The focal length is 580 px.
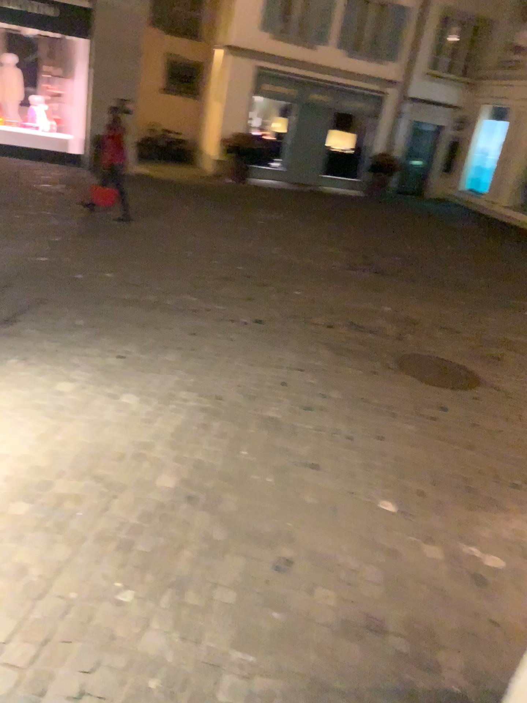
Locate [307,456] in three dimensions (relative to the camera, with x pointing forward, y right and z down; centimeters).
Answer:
(344, 26, 66)

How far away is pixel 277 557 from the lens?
2568mm

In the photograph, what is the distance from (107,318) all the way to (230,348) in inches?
42.1

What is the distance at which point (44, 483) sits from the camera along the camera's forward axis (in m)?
2.75

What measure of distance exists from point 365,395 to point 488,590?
196cm

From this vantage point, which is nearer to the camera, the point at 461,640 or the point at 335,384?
the point at 461,640

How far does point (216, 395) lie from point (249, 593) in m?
1.77

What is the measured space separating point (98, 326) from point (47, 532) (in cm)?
245

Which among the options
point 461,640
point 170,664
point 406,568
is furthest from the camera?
point 406,568

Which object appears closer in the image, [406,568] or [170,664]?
[170,664]

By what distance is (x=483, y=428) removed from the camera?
4.23 m

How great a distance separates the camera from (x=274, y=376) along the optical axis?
4.43 m

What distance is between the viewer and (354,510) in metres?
2.99

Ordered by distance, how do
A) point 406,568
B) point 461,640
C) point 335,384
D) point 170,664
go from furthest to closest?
point 335,384
point 406,568
point 461,640
point 170,664

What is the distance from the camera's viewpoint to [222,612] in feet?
7.28

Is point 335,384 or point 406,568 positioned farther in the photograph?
point 335,384

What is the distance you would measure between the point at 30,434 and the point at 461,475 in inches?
98.2

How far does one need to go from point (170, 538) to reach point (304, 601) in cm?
64

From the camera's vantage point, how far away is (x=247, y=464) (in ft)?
10.6

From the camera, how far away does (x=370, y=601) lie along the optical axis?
2414 mm

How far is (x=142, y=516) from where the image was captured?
2.66 meters

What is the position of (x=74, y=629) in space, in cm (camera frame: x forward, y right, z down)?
(202, -65, 99)

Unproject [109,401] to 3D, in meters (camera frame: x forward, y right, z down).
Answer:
(3.59, -0.94, 0.35)
